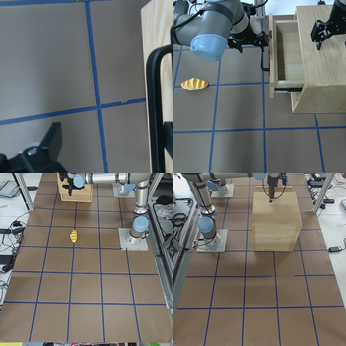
Prompt: the point at (93, 32) or the handle bar at (154, 108) nearer to camera
A. the handle bar at (154, 108)
B. the point at (93, 32)
Response: A

Prompt: The point at (96, 76) is how far from the point at (100, 65)?
A. 2.7 cm
B. 0.6 cm
C. 0.3 cm
D. 1.3 cm
Response: A

Prompt: Say the depth of the point at (96, 76).
A. 37.5 cm
B. 54.3 cm
C. 78.4 cm
Response: A

Prompt: Where along the depth axis is the point at (55, 46), counting from the camera?
A. 9.4 cm
B. 14.8 cm
C. 36.1 cm
D. 23.1 cm
Response: C

